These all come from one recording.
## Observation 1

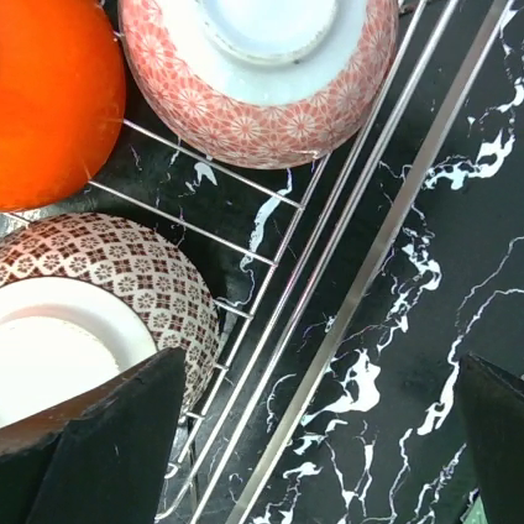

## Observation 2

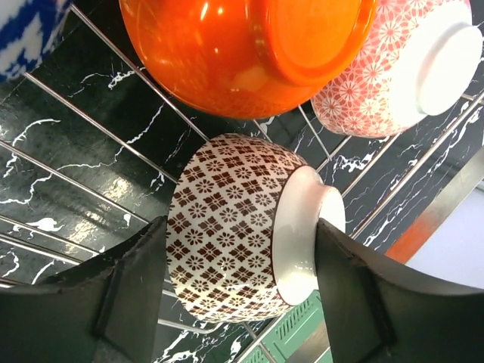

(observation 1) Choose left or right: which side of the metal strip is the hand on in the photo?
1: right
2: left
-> 2: left
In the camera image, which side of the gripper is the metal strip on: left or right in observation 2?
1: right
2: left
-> 2: left
